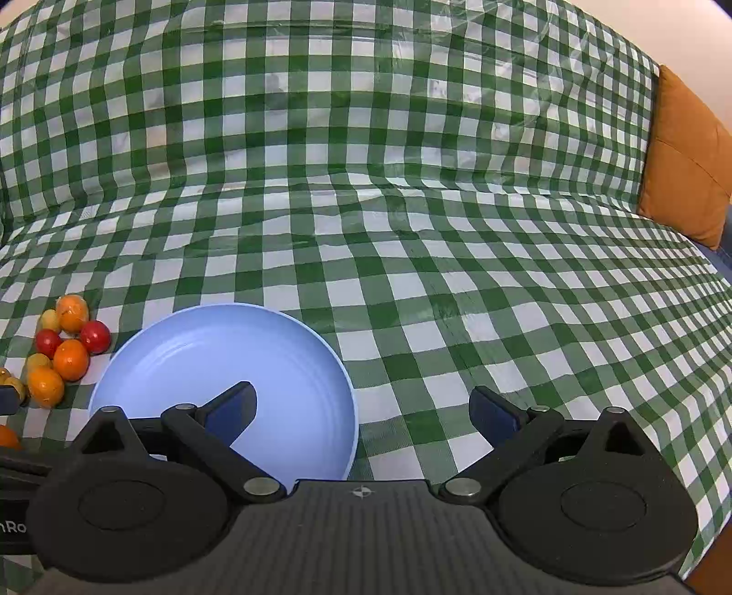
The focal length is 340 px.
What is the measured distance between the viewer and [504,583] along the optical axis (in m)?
0.032

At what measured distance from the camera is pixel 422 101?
452mm

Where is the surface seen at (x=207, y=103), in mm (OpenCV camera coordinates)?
(-221, -288, 387)

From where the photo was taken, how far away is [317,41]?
377 mm

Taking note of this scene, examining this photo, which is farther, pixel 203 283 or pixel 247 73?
pixel 247 73

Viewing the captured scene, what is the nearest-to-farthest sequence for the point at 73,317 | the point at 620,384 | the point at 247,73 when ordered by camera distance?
the point at 73,317 < the point at 620,384 < the point at 247,73

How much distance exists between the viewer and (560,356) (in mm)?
293

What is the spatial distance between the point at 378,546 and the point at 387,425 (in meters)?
0.204

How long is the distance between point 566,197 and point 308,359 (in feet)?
1.874

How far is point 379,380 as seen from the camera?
269mm

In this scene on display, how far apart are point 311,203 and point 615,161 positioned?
689 mm

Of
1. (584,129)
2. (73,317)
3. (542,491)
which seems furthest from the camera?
(584,129)

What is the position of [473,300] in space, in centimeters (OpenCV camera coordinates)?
(11.2, -0.5, 33.4)

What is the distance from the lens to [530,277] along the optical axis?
378mm

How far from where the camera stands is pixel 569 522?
0.041 m

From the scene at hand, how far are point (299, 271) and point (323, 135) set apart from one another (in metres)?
0.252

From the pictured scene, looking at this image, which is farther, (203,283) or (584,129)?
(584,129)

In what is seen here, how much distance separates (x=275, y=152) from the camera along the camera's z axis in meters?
0.461

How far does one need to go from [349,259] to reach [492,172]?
13.97 inches

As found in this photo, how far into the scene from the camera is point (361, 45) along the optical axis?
0.390m

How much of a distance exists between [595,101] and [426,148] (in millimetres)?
425

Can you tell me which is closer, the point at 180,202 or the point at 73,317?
the point at 73,317

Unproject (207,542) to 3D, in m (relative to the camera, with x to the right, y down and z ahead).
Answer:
(-0.024, 0.036, 0.039)
